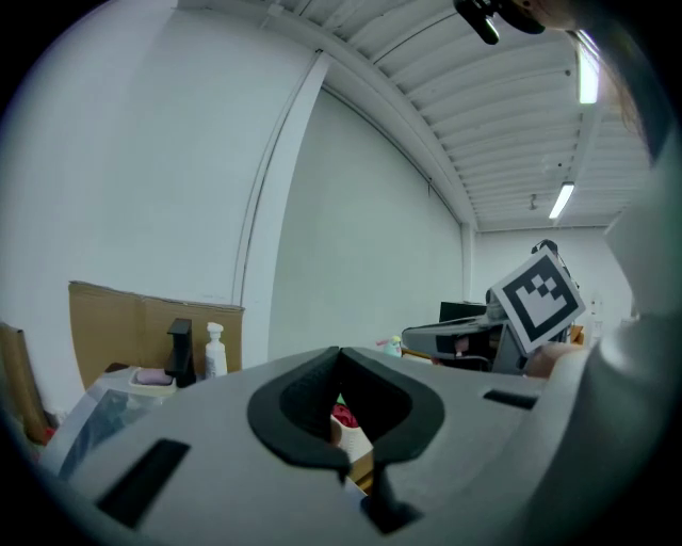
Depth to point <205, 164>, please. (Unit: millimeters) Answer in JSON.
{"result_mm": 381}
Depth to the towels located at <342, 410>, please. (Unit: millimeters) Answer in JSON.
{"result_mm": 401}
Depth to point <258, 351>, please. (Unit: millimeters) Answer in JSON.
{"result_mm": 473}
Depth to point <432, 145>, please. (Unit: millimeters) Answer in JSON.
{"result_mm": 1548}
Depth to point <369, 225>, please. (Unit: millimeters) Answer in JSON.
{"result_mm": 1122}
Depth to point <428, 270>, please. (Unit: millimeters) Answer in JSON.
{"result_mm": 1797}
